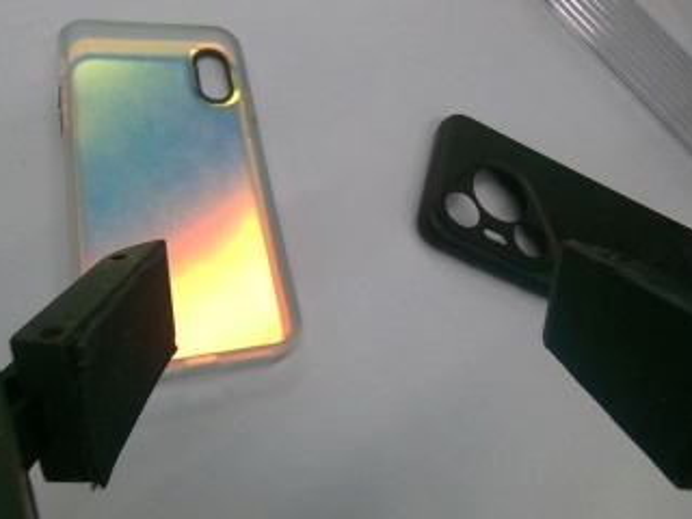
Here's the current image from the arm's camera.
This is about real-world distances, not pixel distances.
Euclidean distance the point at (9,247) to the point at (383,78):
19 cm
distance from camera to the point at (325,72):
23 cm
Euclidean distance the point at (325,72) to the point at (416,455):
18 cm
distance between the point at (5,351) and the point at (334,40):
20 cm
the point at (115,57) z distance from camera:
19 cm
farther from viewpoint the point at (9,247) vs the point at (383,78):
the point at (383,78)
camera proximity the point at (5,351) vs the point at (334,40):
the point at (5,351)
